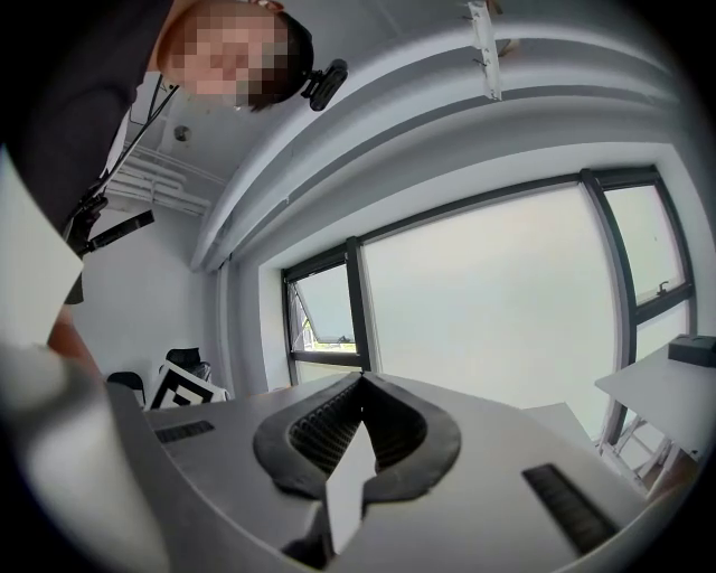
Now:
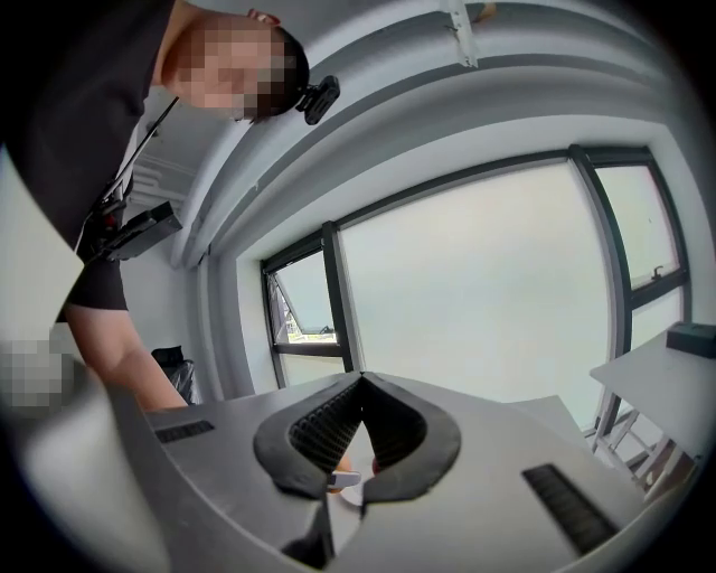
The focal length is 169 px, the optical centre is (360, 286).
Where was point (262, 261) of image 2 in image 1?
[283, 270]
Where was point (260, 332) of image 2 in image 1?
[278, 339]
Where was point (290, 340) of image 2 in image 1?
[307, 348]
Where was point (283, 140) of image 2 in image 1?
[318, 159]
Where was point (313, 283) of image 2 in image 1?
[334, 294]
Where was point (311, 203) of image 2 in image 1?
[340, 219]
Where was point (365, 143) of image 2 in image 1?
[393, 166]
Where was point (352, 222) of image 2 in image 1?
[376, 238]
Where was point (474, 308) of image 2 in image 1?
[490, 323]
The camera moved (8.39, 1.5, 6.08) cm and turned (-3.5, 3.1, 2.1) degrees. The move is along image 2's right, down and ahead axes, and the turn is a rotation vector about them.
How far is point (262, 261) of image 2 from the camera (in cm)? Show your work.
Match in image 1: (283, 270)
Lens distortion: too large to triangulate
Estimated depth ≈ 156.8 cm
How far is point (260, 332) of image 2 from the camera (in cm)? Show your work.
Match in image 1: (278, 339)
Lens distortion: too large to triangulate
Estimated depth ≈ 142.7 cm
